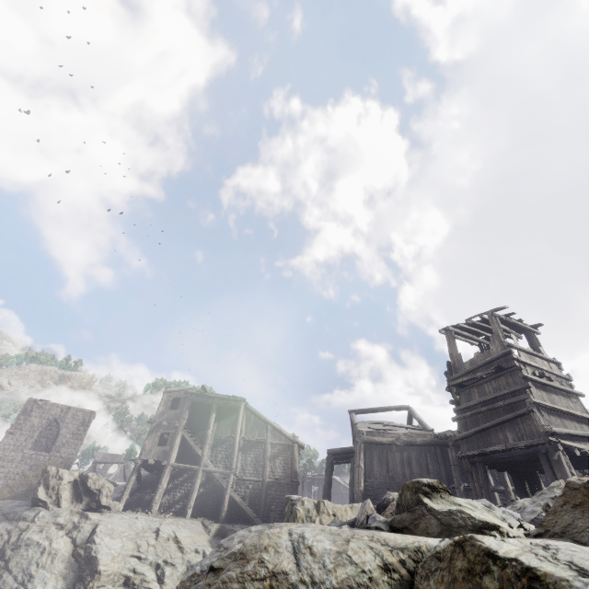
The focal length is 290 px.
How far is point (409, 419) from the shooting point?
24656 mm

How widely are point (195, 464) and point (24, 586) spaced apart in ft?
38.4

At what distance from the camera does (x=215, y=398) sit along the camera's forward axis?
25.4 m

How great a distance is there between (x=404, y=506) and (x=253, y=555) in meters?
2.58

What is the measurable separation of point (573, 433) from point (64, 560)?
73.8 ft

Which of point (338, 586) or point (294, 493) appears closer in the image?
point (338, 586)

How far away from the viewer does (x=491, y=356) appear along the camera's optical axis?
1264 centimetres

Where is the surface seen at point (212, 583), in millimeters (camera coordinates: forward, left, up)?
(2867, 802, -2809)

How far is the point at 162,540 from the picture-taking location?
16.2 meters

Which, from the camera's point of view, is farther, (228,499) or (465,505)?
(228,499)

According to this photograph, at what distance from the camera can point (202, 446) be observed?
24984 millimetres

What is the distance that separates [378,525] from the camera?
432 centimetres

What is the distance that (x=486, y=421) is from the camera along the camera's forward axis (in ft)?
39.7

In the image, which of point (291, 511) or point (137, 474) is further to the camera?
point (137, 474)

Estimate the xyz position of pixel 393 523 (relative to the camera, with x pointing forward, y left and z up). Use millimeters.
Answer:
(3941, -1324, -3061)

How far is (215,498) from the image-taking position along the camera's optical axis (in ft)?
74.8

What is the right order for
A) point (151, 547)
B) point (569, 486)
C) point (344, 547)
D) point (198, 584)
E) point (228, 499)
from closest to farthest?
point (344, 547) → point (569, 486) → point (198, 584) → point (151, 547) → point (228, 499)

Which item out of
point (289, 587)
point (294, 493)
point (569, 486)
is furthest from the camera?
point (294, 493)

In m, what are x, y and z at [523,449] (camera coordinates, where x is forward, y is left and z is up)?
(10.54, -8.18, -5.55)

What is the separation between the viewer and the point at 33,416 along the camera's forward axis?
28156mm

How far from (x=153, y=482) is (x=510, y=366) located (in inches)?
1010

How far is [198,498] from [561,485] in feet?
77.3

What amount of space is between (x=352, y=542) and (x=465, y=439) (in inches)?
496
